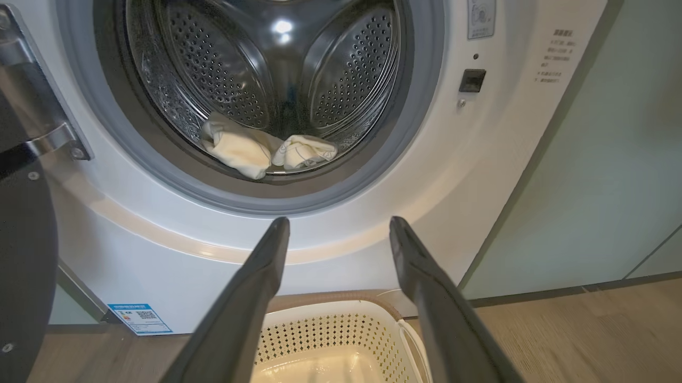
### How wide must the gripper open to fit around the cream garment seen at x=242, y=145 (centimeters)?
Approx. 6.2 centimetres

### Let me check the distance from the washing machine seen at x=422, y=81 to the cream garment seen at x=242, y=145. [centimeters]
Approx. 24.4 centimetres

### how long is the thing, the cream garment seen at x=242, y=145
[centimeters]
Approx. 11.0 centimetres

